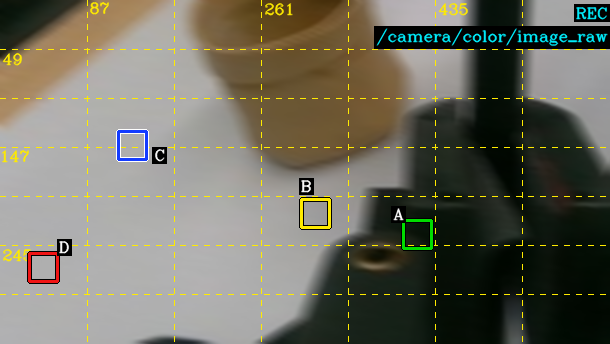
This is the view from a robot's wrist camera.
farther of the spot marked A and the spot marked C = The spot marked C
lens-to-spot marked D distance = 33.0cm
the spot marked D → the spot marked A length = 28.6cm
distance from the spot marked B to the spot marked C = 12.2cm
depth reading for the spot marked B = 30.1cm
